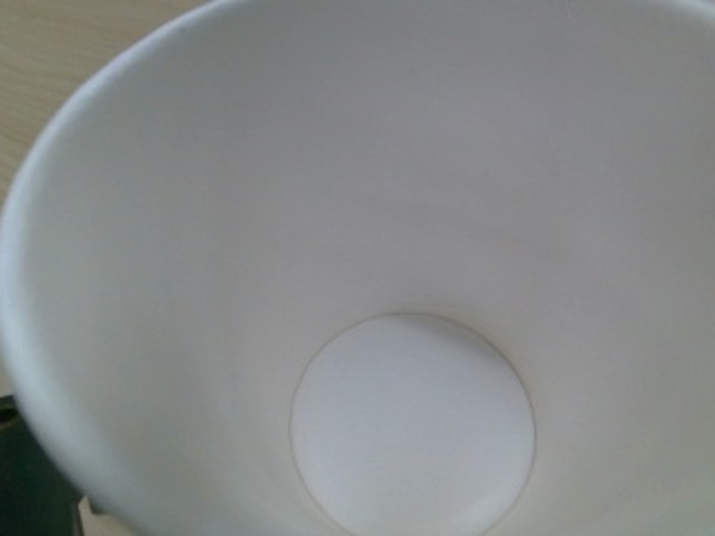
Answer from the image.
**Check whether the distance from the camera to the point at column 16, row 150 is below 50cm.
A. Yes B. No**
A.

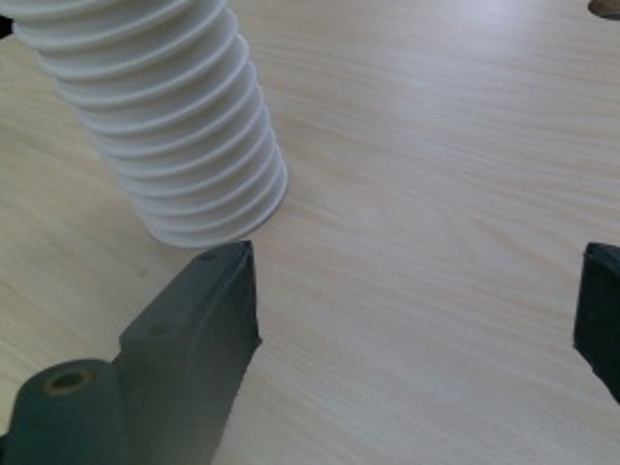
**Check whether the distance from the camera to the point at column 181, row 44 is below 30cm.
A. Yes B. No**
A.

